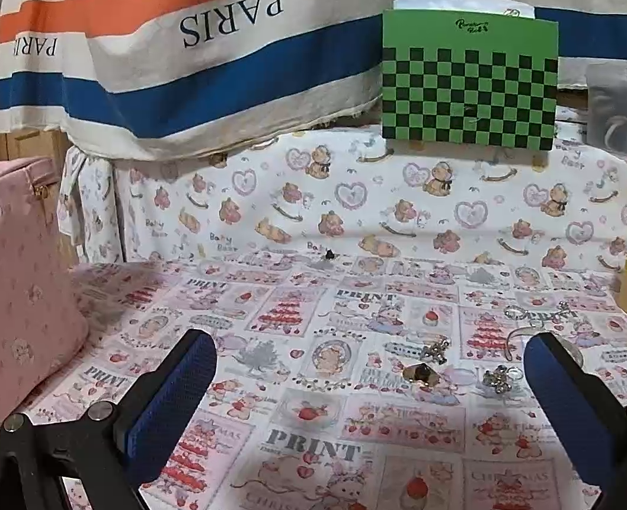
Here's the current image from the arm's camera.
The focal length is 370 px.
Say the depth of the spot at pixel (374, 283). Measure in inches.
14.0
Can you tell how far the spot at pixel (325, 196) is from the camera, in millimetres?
407
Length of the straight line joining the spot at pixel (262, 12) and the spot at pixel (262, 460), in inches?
16.1
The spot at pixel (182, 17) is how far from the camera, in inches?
12.1
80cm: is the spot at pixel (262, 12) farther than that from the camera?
no
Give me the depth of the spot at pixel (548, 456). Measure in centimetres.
15.0
